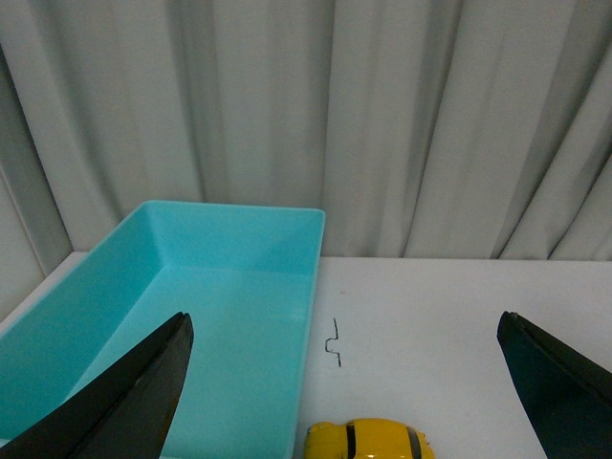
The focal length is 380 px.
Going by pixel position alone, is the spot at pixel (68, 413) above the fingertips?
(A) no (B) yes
(A) no
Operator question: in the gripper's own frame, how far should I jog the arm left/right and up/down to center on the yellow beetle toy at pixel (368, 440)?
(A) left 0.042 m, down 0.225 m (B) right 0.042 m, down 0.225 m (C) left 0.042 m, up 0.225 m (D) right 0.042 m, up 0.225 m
(B) right 0.042 m, down 0.225 m
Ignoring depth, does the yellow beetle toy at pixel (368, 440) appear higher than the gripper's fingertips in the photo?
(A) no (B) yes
(A) no
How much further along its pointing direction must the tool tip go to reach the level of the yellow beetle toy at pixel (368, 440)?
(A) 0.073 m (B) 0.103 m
(B) 0.103 m
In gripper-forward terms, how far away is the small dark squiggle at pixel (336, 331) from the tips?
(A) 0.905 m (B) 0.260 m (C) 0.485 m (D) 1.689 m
(B) 0.260 m
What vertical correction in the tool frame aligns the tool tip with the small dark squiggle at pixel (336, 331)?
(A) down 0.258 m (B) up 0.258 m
(A) down 0.258 m
